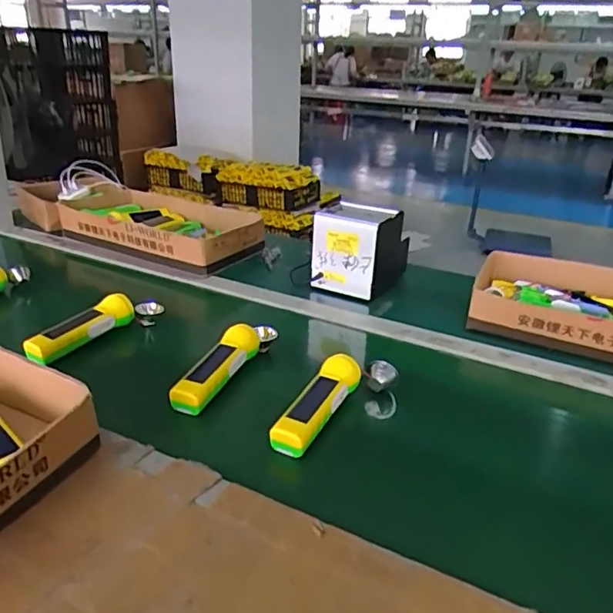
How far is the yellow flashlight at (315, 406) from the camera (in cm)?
67.5
